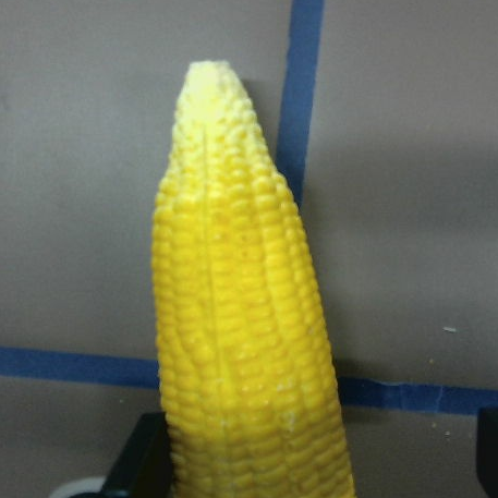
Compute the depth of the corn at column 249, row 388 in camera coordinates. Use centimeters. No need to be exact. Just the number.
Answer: 13
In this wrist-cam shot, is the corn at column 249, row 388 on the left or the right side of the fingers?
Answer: left
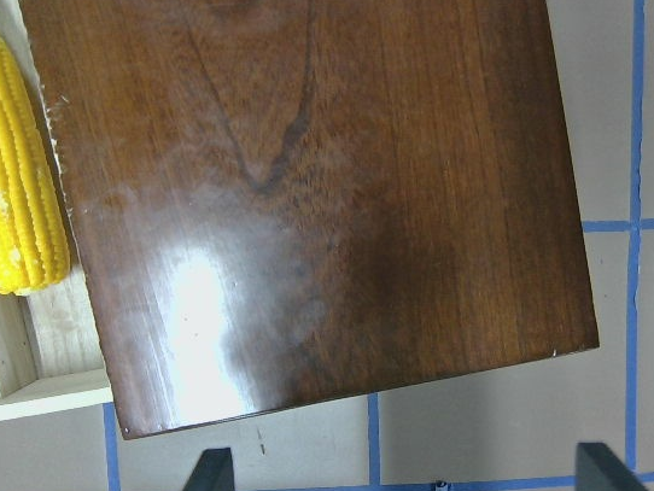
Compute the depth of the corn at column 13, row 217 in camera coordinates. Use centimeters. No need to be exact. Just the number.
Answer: 33
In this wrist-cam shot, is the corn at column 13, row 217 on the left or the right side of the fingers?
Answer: left
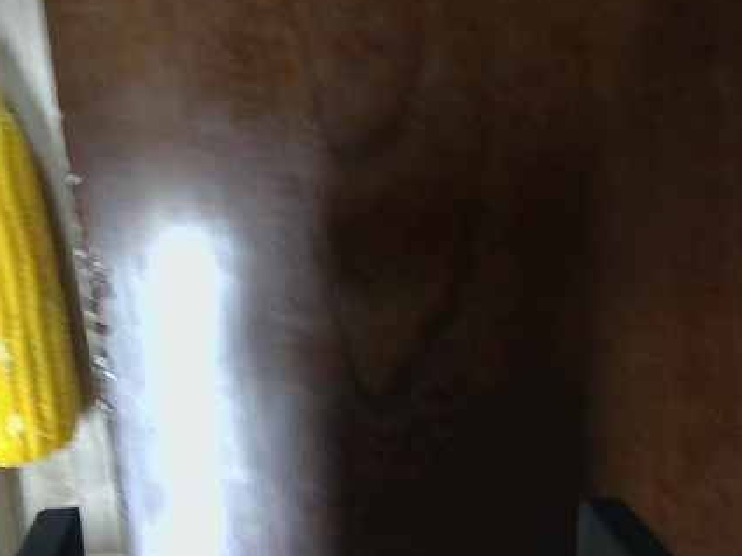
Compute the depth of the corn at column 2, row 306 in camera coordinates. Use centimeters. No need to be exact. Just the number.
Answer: 34
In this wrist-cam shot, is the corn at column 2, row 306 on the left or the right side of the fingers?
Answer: left
